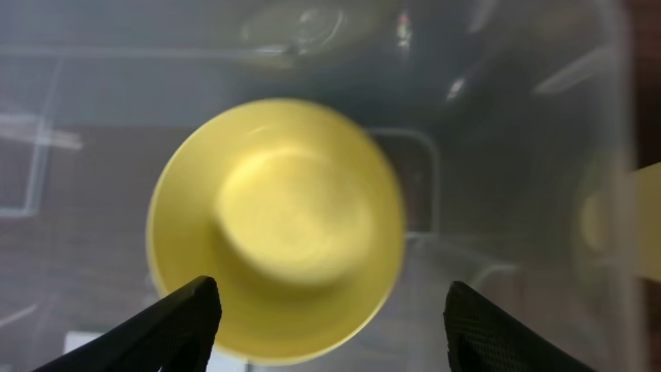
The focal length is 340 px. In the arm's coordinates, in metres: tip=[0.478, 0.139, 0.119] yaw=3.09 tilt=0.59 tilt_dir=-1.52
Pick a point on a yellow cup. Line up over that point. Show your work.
Yellow cup: pixel (276, 211)
Going straight down, the gripper lands at: (339, 274)
Offset right in the image ≈ -0.039 m
Offset up in the image ≈ 0.036 m
Image right, in the arm's axes = (cos(yaw), sin(yaw)) = (cos(3.09), sin(3.09)) = (-0.999, 0.052)
Image up, in the arm's axes = (-sin(yaw), cos(yaw)) = (-0.052, -0.999)
Move = offset right · image right + offset up · image up = -0.039 · (-0.999, 0.052) + 0.036 · (-0.052, -0.999) = (0.037, -0.038) m
New position = tip + move = (0.478, 0.139) + (0.037, -0.038) = (0.515, 0.101) m
Distance to move = √(0.037² + (-0.038)²) = 0.053 m
Lined up already (within 0.02 m)? 0.053 ≥ 0.02, so no
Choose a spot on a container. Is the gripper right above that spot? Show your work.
Container: pixel (480, 83)
Going straight down, the gripper lands at: (339, 274)
Offset right in the image ≈ 0.097 m
Offset up in the image ≈ 0.125 m
Image right, in the arm's axes = (cos(yaw), sin(yaw)) = (cos(3.09), sin(3.09)) = (-0.999, 0.052)
Image up, in the arm's axes = (-sin(yaw), cos(yaw)) = (-0.052, -0.999)
Move = offset right · image right + offset up · image up = 0.097 · (-0.999, 0.052) + 0.125 · (-0.052, -0.999) = (-0.103, -0.120) m
New position = tip + move = (0.478, 0.139) + (-0.103, -0.120) = (0.375, 0.019) m
Distance to move = √((-0.103)² + (-0.120)²) = 0.158 m
Lined up (within 0.02 m)? 0.158 ≥ 0.02, so no
